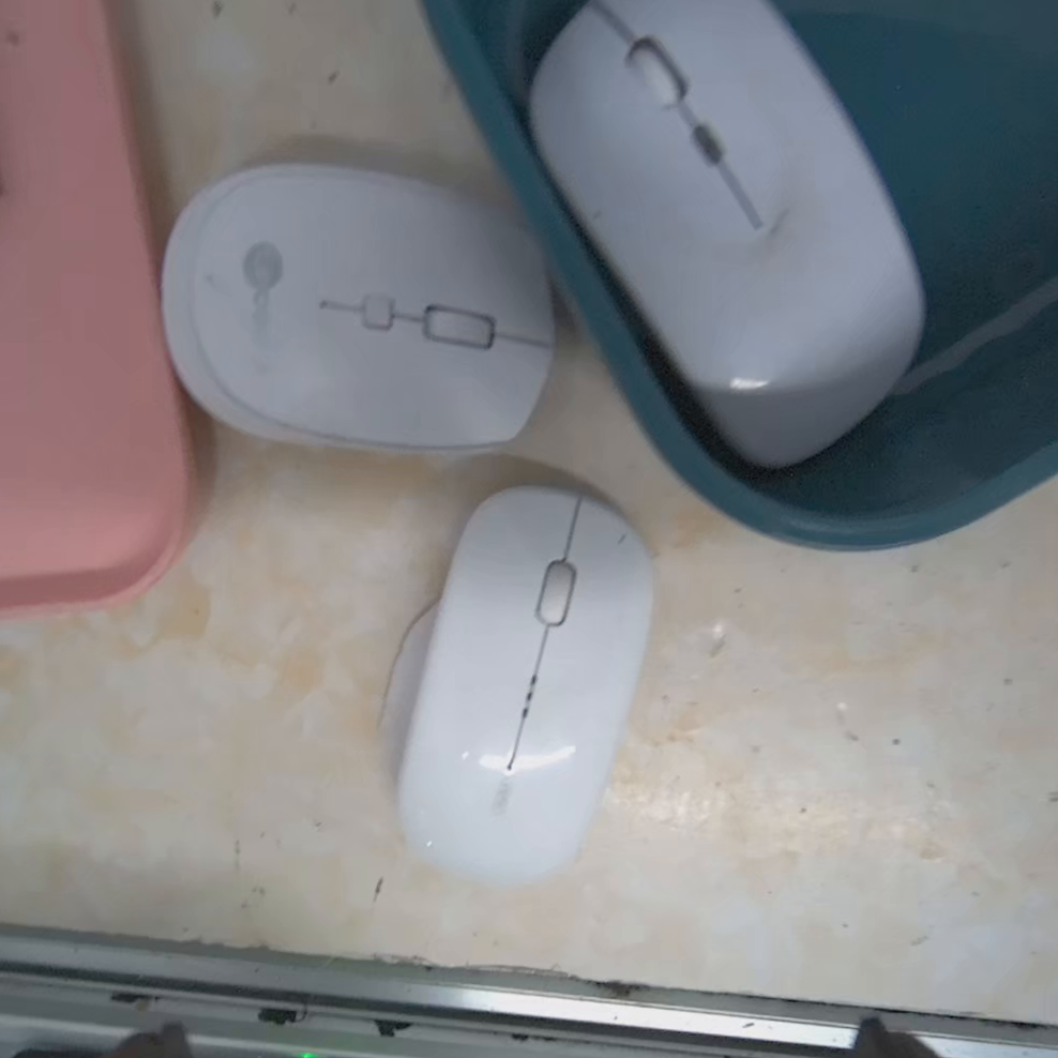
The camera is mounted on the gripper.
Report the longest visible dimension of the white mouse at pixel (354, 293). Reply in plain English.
I'd put the white mouse at pixel (354, 293) at 9.4 cm.

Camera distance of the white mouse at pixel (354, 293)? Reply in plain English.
Maybe 16.5 cm.

